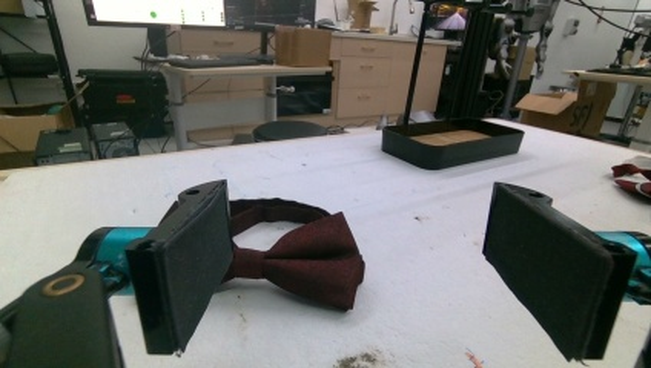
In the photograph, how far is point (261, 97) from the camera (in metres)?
2.031

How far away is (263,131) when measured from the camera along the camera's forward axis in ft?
4.412

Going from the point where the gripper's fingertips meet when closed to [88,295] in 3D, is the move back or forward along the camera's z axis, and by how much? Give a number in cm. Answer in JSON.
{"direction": "back", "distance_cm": 6.0}

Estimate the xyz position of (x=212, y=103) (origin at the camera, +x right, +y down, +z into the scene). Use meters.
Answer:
(-0.620, -0.442, 1.824)

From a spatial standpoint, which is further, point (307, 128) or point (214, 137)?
point (214, 137)

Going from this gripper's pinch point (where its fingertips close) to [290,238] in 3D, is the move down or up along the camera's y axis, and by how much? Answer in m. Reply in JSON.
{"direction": "down", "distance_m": 0.024}

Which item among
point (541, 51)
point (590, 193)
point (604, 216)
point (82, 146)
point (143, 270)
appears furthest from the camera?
point (541, 51)

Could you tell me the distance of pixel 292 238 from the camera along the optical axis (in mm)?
193

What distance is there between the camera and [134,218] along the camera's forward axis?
0.847 ft

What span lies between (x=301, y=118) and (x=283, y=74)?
1.385 metres

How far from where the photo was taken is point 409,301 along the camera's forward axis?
0.190 m

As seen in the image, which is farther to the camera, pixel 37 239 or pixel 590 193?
pixel 590 193

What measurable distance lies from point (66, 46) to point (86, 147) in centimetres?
176.7

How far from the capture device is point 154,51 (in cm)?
157.0

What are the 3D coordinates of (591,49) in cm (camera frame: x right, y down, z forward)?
(281.7, -142.4, 350.2)

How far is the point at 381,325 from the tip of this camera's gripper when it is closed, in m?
0.091

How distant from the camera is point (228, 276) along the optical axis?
0.186m

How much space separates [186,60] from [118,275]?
1580 millimetres

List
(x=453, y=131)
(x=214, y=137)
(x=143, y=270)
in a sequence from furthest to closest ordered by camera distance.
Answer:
1. (x=214, y=137)
2. (x=453, y=131)
3. (x=143, y=270)

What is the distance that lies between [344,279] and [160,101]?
2564mm

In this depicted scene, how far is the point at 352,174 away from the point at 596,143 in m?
0.469

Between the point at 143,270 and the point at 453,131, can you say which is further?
the point at 453,131

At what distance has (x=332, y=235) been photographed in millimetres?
194

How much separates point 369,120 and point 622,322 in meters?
3.102

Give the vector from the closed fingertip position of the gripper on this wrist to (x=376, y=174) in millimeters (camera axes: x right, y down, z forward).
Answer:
(47, -19, 257)

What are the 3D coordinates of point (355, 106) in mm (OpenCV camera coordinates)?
(272, -714, 3070)

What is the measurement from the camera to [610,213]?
0.311m
